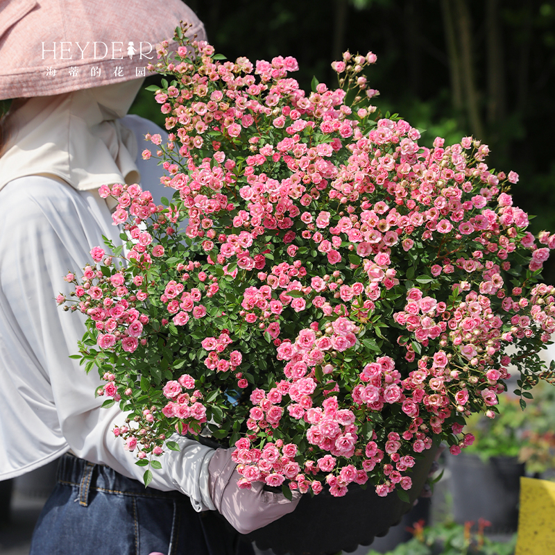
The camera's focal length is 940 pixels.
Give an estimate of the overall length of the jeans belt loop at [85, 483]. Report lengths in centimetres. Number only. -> 6
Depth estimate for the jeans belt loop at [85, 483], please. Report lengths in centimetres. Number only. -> 136
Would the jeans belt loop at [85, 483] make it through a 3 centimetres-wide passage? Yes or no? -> yes
